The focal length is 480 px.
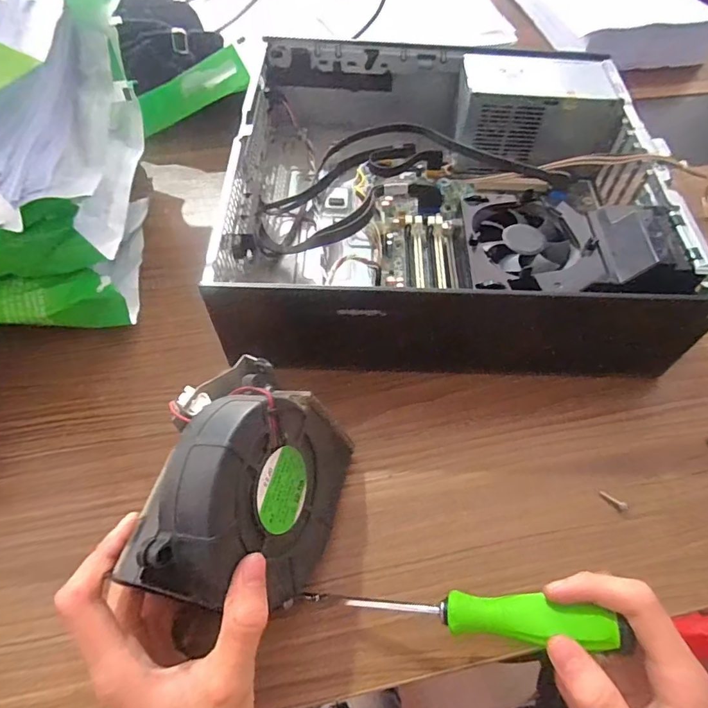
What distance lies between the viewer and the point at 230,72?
51.6 centimetres

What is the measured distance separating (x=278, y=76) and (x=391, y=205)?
0.198 m

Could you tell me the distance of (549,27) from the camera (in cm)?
75.6

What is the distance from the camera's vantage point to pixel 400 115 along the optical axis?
72.0 cm

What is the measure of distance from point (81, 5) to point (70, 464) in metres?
0.368

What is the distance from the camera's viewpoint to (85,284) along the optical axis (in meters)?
0.387

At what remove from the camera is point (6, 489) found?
0.346m

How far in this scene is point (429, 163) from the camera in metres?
0.518

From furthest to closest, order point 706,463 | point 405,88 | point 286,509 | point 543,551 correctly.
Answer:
point 405,88, point 706,463, point 543,551, point 286,509

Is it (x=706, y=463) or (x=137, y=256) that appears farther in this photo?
(x=137, y=256)

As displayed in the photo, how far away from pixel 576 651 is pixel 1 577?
347 mm

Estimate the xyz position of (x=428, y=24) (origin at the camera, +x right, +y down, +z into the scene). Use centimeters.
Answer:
(9.9, -43.5, 63.7)

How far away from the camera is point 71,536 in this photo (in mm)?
325

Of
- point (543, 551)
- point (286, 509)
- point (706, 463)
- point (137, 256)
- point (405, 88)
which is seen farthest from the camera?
point (405, 88)

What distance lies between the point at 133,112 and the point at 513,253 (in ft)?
1.293

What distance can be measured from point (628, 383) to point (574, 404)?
0.184 ft

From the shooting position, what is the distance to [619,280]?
359 millimetres

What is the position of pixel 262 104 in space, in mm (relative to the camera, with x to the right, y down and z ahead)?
(-98, -268, 522)

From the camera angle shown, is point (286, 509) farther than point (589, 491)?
No

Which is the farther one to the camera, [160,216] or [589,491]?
[160,216]

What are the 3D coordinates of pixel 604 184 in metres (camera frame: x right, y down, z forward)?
(0.271, -0.182, 0.508)

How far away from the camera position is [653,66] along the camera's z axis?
0.760 m

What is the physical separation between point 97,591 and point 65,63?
395 mm
